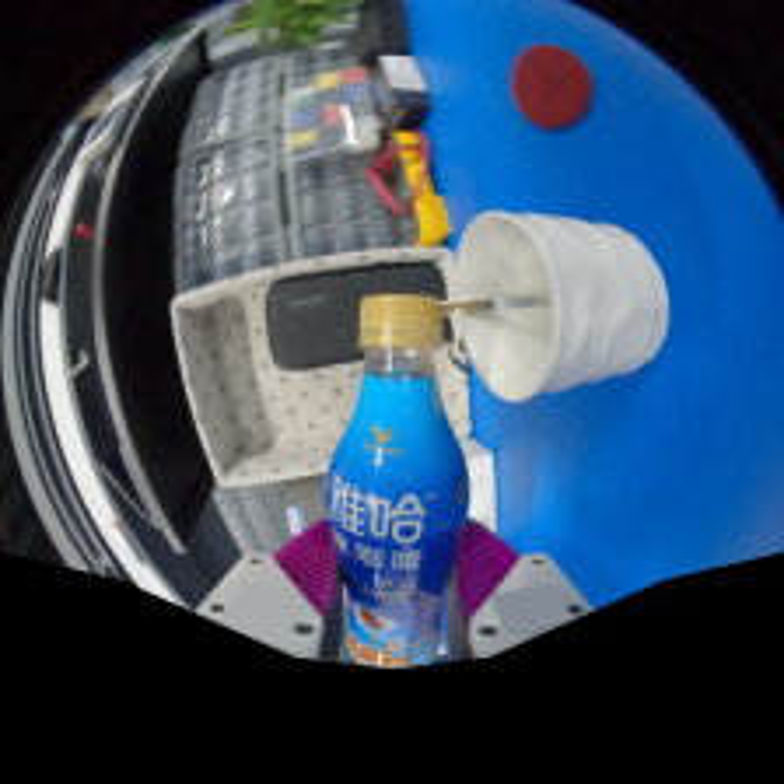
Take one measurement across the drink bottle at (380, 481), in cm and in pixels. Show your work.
Physical size: about 4.3 cm
Edges: (327, 481), (463, 481)
Apparent size = 463 - 327 = 136 px
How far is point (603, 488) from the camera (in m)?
0.18
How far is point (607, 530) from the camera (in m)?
0.18
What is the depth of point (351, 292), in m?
0.33
